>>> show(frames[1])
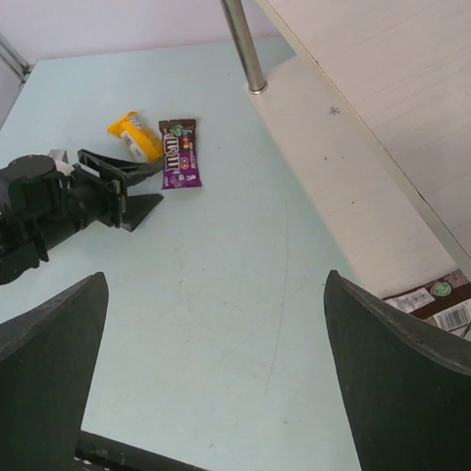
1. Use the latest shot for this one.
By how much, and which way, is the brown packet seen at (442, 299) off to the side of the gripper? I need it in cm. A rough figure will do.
Right 22 centimetres.
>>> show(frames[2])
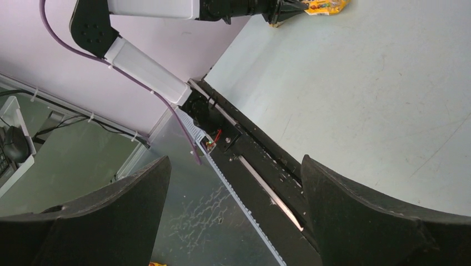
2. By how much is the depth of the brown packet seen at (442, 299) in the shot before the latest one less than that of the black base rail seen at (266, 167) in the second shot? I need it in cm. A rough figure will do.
12 centimetres.
